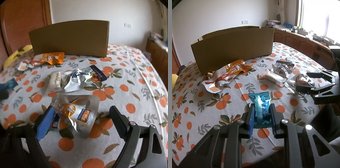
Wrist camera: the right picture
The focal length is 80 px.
Q1. How far is it from the red-and-white packet near (214, 85) over to the spot at pixel (219, 41)?
A1. 13 centimeters.

Q2. For the log: distance between the spot at pixel (305, 86) and the spot at pixel (208, 78)?
A2. 26 centimeters.

Q3. The spot at pixel (219, 41) and the spot at pixel (284, 28): which is further from the camera?
A3. The spot at pixel (284, 28).

Q4. Which one is less deep in the scene, the red-and-white packet near (214, 85) or the spot at pixel (265, 43)?
A4. The red-and-white packet near (214, 85).

Q5. The spot at pixel (208, 78) is how far from the camera?
A5. 20 centimeters.

Q6. Guess how far the spot at pixel (275, 65) is from the lens.
A6. 27 centimeters.

Q7. So which is further, the spot at pixel (256, 142) or the spot at pixel (305, 86)?
A7. The spot at pixel (305, 86).

Q8. distance the spot at pixel (275, 65) and the spot at pixel (265, 43)
A8. 10 centimeters.

